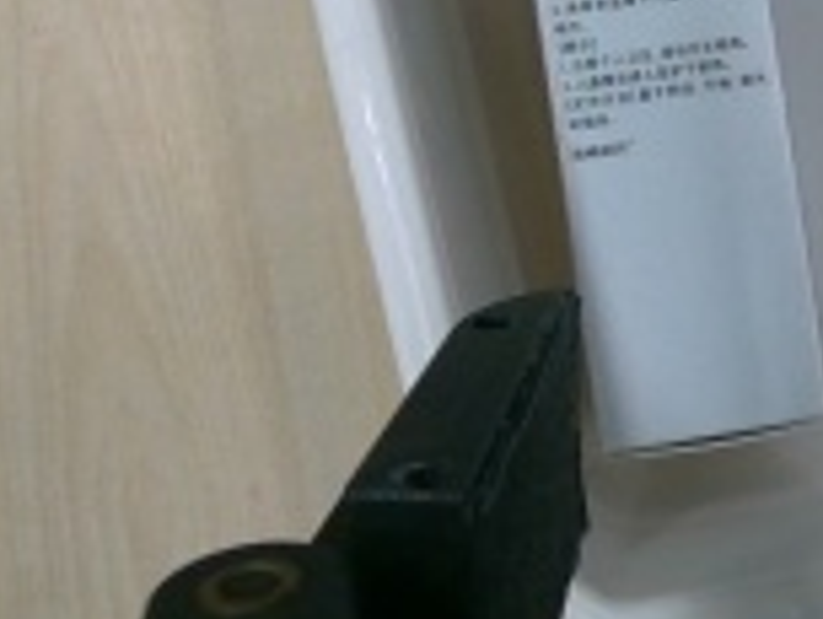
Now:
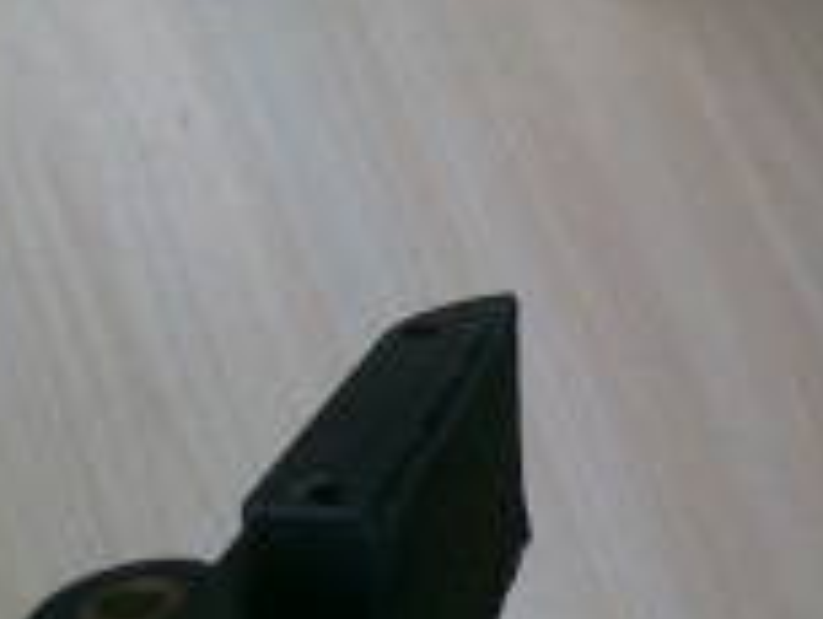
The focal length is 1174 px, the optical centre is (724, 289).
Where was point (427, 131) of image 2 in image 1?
hidden
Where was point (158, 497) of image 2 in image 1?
out of view
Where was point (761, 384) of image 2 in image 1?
out of view
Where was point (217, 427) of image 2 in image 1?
out of view
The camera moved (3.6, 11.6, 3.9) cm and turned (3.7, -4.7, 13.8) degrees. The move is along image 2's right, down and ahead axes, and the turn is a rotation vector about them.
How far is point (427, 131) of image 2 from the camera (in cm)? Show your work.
Match in image 1: hidden, so can't triangulate
Depth ~ 22.2 cm
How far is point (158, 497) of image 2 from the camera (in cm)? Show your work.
Match in image 1: out of view, so can't triangulate
Depth ~ 21.7 cm
